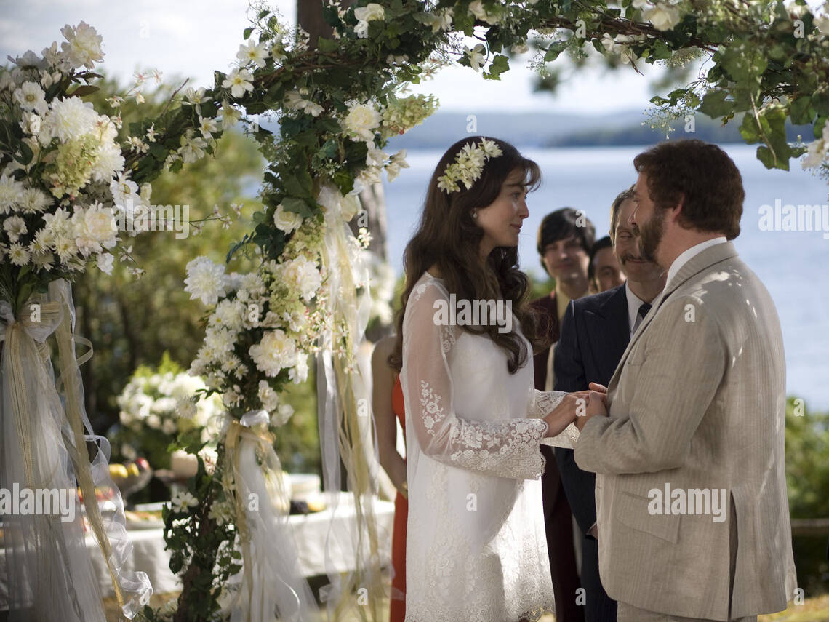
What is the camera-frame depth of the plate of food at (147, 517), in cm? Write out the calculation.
Opposite edges: (125, 517), (162, 515)
Actual span across the view ≈ 19.4 cm
Apparent span = √((162 − 125)² + (517 − 515)²) = 37 px
Focal length ≈ 930 px
Distance from the camera = focal length × actual span / apparent span = 930 × 19.4 / 37 = 487.6 cm
